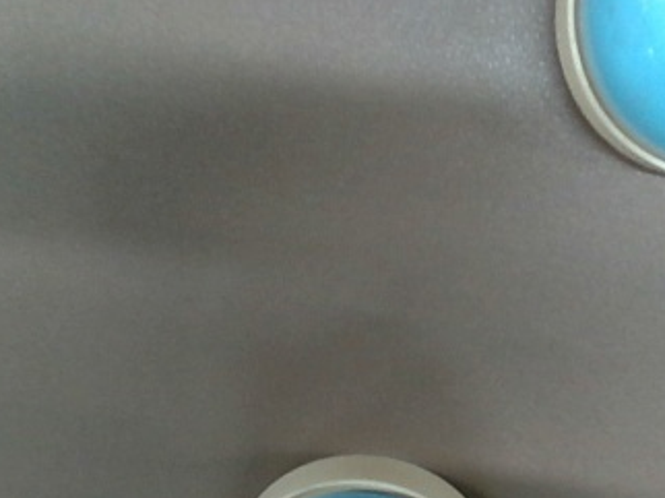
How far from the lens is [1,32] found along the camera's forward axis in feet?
0.572

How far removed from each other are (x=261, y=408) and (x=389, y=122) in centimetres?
6.9

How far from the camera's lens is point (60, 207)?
0.588ft

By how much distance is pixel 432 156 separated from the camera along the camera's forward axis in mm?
167

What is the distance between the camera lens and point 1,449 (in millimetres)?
192

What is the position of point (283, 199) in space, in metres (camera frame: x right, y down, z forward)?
(-0.010, -0.010, 0.172)

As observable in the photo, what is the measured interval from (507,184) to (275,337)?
0.197ft

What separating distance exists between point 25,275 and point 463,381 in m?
0.099

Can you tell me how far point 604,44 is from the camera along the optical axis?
5.25 inches

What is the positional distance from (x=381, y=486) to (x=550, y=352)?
4.7cm

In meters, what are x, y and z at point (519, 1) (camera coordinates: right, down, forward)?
(0.037, -0.048, 0.160)

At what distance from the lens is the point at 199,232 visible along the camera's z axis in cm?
17.6

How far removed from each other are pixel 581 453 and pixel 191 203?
4.03 inches

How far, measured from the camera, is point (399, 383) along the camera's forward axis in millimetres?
176

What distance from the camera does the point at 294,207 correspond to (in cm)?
17.2

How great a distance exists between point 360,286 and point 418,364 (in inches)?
0.85

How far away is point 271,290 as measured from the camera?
176 mm

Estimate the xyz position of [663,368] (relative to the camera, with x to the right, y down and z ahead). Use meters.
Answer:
(0.073, 0.026, 0.167)
